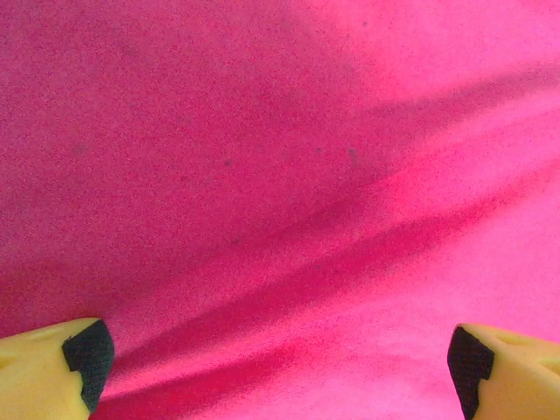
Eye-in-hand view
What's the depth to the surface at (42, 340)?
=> Roughly 7.7 centimetres from the viewpoint.
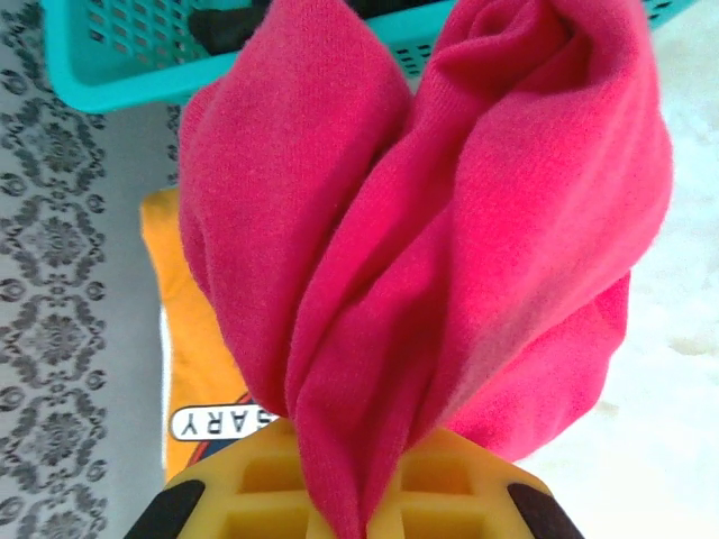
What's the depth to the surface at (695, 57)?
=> Roughly 23.3 centimetres from the viewpoint.
